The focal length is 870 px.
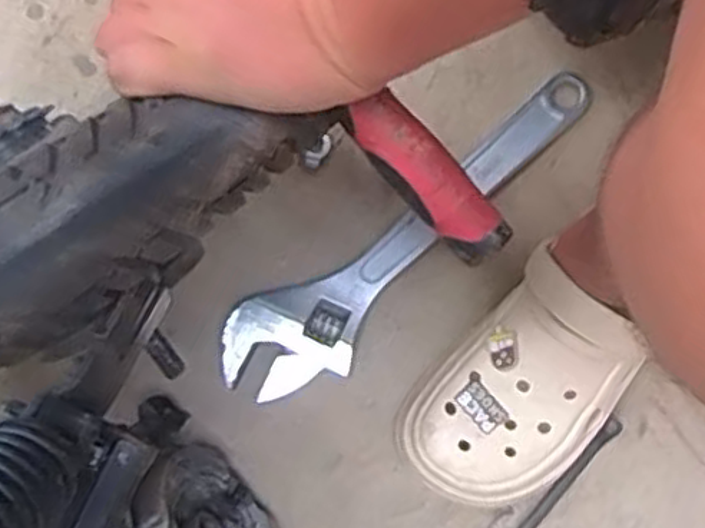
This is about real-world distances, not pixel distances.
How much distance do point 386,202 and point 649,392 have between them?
0.811 feet

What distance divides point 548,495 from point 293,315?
0.759 feet

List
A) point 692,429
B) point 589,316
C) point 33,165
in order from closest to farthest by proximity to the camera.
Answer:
point 33,165
point 589,316
point 692,429

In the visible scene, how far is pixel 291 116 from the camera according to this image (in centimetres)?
37.5

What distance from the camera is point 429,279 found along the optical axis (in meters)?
0.668

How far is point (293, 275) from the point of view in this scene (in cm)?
67.6

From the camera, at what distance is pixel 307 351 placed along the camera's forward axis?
64.8 centimetres

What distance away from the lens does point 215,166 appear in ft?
1.159

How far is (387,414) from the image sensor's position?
658 millimetres

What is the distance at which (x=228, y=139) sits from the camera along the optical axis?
0.357m

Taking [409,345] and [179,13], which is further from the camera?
[409,345]

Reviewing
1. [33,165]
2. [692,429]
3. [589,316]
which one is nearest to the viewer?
[33,165]

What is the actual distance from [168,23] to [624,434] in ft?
1.533

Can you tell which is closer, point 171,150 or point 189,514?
point 171,150

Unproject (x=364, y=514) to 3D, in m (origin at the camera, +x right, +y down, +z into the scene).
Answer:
(0.009, 0.186, 0.648)

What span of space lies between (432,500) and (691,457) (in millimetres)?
197

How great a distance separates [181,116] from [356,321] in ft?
1.086

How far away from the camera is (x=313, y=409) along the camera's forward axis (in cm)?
65.6

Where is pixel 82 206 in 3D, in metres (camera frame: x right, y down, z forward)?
(-0.100, -0.021, 0.327)

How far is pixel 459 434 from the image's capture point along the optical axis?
1.947 feet

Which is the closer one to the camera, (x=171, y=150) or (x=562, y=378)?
(x=171, y=150)

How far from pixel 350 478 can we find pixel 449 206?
1.088ft

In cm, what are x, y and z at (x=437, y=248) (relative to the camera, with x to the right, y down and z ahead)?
(6.6, -1.2, 66.9)
